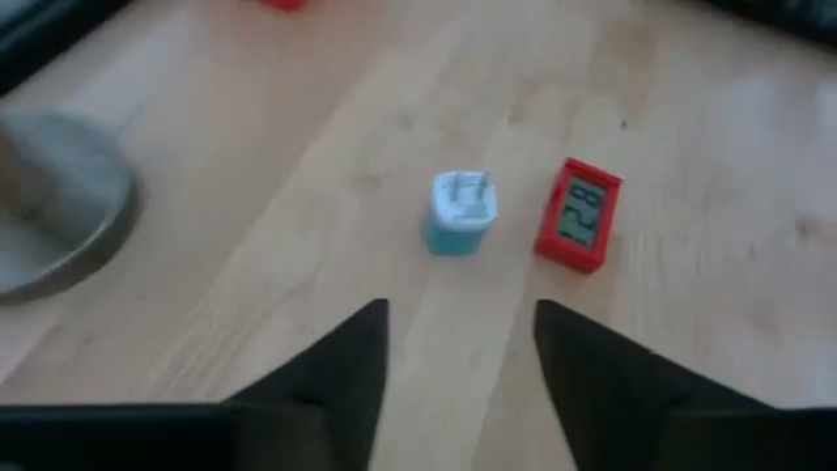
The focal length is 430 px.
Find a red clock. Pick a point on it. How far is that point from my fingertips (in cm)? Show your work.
Where the fingertips would meet: at (461, 314), depth ≈ 11.0 cm
Red clock: at (573, 236), depth ≈ 22.6 cm
Forward = object depth − fingertip depth = 22.6 − 11.0 = 11.6 cm
Right of the fingertips ≈ 7.1 cm
Down from the fingertips ≈ -2.1 cm
Straight-line distance = √(forward² + right² + down²) = √(11.6² + 7.1² + (-2.1)²) = 13.8 cm
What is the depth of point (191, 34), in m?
0.273
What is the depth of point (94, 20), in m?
0.261
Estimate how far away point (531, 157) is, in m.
0.265
